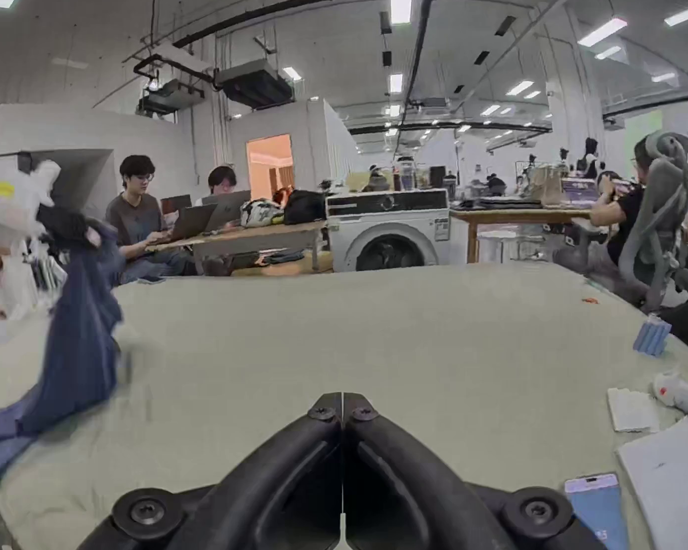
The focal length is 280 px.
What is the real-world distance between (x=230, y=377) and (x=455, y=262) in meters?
1.212

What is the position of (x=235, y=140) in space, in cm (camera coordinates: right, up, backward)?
(-252.3, 312.3, -579.3)

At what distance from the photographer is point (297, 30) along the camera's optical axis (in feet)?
15.917

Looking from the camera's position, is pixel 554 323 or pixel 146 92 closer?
pixel 554 323

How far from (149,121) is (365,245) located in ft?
18.923

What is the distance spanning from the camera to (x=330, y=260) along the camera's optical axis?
5.018 ft

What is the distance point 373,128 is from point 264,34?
4002mm

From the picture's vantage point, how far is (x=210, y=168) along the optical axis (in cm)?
545.9

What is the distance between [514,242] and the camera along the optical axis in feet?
6.645

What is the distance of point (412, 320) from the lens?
623 millimetres

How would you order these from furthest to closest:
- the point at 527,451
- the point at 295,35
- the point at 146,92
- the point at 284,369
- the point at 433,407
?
1. the point at 295,35
2. the point at 146,92
3. the point at 284,369
4. the point at 433,407
5. the point at 527,451

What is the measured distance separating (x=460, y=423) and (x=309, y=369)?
10.35 inches

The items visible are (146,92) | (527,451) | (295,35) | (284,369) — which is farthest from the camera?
(295,35)

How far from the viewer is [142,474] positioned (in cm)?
23.3

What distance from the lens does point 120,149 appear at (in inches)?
144.44

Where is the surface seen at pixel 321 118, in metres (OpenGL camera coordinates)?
(-0.484, 3.466, -5.657)

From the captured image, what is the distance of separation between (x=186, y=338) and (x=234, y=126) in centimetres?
661.2

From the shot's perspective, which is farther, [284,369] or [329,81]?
[329,81]

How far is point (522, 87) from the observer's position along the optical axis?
510.3 cm

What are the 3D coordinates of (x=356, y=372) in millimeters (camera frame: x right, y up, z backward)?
(20, -162, -452)

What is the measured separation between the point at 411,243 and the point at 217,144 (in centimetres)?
583.5

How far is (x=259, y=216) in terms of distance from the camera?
142.1cm

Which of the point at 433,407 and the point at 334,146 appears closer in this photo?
the point at 433,407
